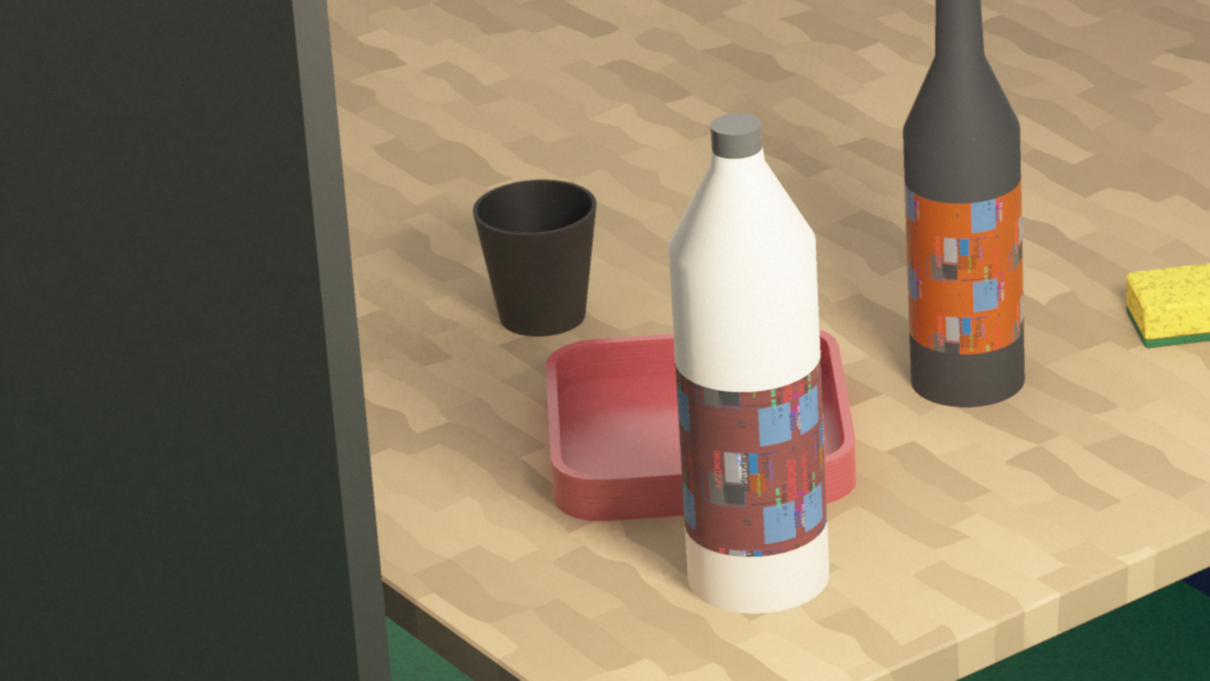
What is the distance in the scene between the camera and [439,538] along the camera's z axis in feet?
9.661

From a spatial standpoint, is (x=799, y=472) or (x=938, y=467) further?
(x=938, y=467)

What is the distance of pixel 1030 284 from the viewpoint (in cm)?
320.4

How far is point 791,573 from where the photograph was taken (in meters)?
2.834

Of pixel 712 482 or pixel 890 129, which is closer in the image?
pixel 712 482

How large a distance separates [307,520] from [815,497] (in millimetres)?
430

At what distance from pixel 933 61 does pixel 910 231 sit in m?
0.117

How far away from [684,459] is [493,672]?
6.85 inches

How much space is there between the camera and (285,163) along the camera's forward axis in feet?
7.851

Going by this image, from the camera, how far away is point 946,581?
2.862m

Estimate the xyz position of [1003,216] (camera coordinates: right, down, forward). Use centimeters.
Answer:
(25.8, -8.0, 299.8)

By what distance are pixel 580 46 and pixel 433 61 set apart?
11.5 cm

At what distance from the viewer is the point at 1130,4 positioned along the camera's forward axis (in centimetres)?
360.9

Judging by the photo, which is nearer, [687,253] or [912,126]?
[687,253]

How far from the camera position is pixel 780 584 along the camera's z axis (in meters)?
2.834

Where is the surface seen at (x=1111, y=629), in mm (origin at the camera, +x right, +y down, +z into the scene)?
(438, 250, 4008)

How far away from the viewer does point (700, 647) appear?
281.1cm
